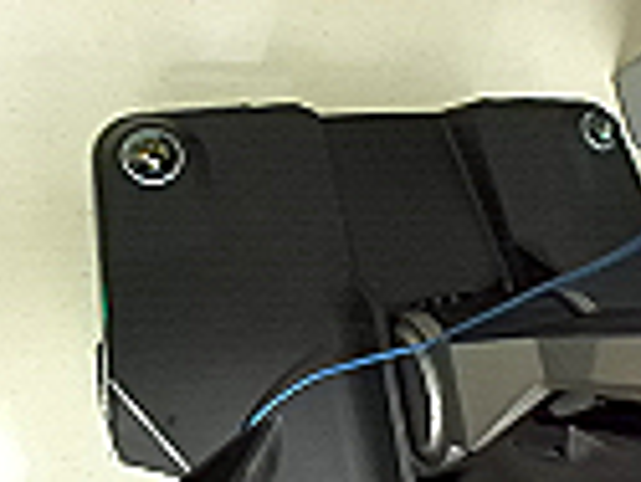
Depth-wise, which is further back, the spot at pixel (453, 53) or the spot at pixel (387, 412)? spot at pixel (453, 53)
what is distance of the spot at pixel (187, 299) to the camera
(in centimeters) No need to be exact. 42
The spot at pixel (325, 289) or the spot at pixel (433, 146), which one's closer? spot at pixel (325, 289)
